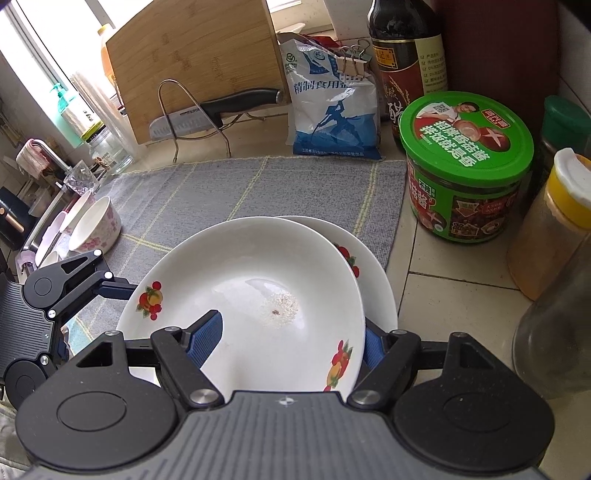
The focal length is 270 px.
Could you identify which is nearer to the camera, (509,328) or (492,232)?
(509,328)

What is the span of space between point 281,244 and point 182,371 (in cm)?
11.0

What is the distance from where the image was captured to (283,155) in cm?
34.0

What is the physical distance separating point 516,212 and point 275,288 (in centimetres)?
21.1

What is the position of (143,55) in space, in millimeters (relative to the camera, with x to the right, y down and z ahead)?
(-248, -340, 338)

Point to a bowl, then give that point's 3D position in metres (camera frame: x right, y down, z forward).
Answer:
[97,225], at (-0.281, -0.040, 0.339)

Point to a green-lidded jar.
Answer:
(467, 166)

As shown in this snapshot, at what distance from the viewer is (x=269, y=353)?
0.487 feet

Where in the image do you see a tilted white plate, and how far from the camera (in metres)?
[255,295], 0.170 metres

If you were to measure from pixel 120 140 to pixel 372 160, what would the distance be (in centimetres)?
58.9

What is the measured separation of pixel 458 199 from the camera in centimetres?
15.1

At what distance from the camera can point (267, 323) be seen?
159mm

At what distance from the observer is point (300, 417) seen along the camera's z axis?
50 millimetres

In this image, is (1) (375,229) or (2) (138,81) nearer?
(1) (375,229)

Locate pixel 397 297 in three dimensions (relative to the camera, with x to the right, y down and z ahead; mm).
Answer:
(79, 32, 183)

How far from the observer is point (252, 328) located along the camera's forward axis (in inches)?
6.32

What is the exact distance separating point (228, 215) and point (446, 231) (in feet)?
0.743

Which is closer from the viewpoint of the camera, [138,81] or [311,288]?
[311,288]

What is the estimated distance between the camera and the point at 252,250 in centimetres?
17.8

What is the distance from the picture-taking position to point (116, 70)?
1.233 ft
